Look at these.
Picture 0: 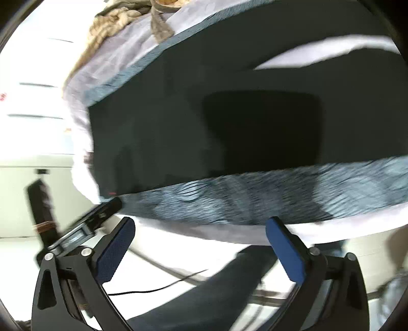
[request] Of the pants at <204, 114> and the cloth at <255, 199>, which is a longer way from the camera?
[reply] The pants
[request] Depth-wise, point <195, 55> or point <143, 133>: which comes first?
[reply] Point <195, 55>
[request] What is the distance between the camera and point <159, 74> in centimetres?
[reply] Approximately 22.1 cm
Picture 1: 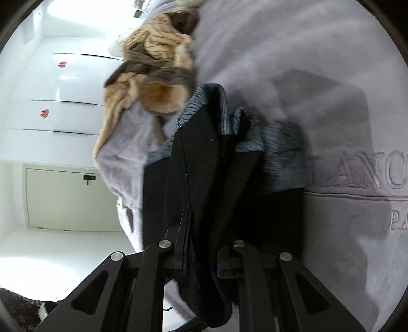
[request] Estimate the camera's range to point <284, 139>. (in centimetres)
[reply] Approximately 10.1 cm
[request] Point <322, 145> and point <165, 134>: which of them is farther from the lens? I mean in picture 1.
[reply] Point <165, 134>
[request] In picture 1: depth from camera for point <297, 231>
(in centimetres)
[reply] Approximately 9.6 cm
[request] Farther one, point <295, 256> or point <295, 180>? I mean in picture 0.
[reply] Point <295, 180>
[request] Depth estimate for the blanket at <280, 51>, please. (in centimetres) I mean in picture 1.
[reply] Approximately 9.3 cm
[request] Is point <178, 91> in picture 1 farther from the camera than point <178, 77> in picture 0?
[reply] Yes
